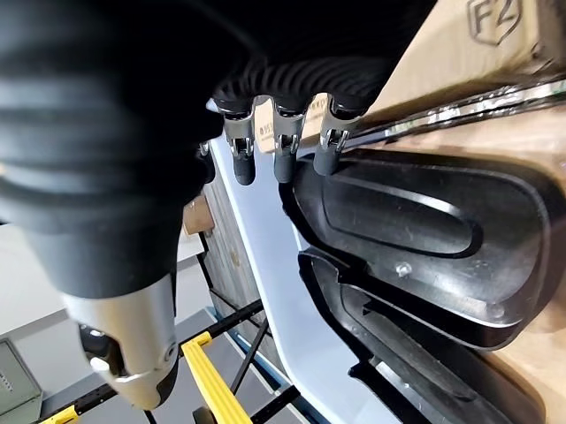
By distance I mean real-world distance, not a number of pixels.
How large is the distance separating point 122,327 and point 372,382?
0.358m

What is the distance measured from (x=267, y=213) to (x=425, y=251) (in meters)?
0.209

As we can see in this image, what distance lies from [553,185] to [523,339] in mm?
125

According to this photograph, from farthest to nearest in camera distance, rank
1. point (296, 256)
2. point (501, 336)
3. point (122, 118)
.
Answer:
point (296, 256) > point (501, 336) > point (122, 118)

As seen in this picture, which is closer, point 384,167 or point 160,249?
point 160,249

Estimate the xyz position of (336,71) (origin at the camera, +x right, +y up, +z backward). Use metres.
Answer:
(0.019, 0.043, -0.078)

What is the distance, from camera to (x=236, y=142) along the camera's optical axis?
5.87 inches

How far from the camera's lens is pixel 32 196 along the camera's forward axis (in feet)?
0.161

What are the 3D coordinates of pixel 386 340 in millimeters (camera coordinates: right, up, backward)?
(135, -134, -325)

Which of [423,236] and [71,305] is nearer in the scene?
[71,305]

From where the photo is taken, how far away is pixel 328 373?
1.405 ft

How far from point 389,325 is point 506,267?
0.140m

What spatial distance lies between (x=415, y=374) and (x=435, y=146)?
0.234m

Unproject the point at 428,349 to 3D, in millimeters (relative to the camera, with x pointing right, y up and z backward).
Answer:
(152, -119, -268)

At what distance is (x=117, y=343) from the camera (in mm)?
66

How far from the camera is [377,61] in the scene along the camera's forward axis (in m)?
0.075

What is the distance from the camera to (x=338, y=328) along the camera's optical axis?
1.295 ft

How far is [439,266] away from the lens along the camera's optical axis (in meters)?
0.244

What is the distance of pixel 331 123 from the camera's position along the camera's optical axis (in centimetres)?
13.4

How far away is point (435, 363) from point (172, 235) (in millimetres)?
299

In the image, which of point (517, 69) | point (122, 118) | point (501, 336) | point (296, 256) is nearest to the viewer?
point (122, 118)

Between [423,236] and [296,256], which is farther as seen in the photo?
[296,256]

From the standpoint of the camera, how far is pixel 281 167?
0.175m
